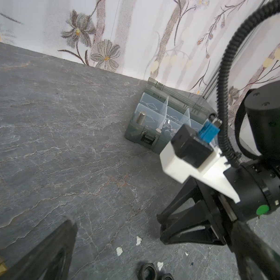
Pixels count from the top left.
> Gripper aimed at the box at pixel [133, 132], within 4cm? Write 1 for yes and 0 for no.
0
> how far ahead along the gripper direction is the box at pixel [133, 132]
23.5cm.
